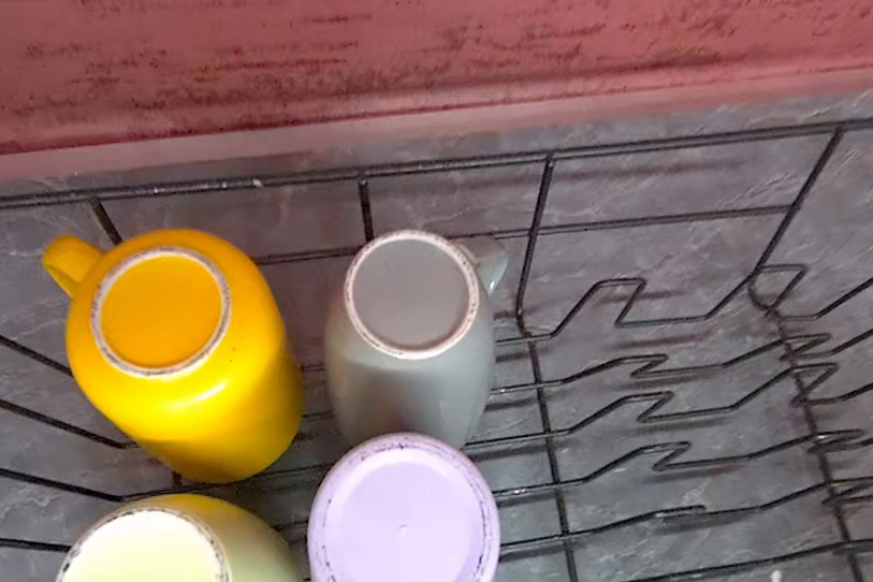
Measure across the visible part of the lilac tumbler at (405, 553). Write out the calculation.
True span ≈ 5.8 cm
Edges: (309, 553), (497, 553)
Apparent span = 497 − 309 = 188 px
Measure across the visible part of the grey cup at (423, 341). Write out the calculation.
True span ≈ 6.5 cm
Edges: (325, 329), (493, 351)
Apparent span = √((493 − 325)² + (351 − 329)²) = 169 px
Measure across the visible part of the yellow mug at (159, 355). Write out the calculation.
True span ≈ 7.8 cm
Edges: (75, 378), (284, 323)
Apparent span = √((284 − 75)² + (378 − 323)²) = 216 px
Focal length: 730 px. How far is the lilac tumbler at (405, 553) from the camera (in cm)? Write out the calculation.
Distance = focal length × true span ÷ apparent span = 730 × 5.8 ÷ 188 = 22.5 cm
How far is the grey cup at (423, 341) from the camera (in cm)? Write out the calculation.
Distance = focal length × true span ÷ apparent span = 730 × 6.5 ÷ 169 = 28.1 cm
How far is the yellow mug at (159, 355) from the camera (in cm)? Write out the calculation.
Distance = focal length × true span ÷ apparent span = 730 × 7.8 ÷ 216 = 26.4 cm
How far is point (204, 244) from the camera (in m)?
0.286
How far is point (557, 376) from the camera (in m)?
0.411
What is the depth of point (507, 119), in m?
0.457
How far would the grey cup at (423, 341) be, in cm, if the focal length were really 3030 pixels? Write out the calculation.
Distance = focal length × true span ÷ apparent span = 3030 × 6.5 ÷ 169 = 116.5 cm
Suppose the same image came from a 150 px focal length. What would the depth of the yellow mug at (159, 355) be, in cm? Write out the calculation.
Distance = focal length × true span ÷ apparent span = 150 × 7.8 ÷ 216 = 5.4 cm
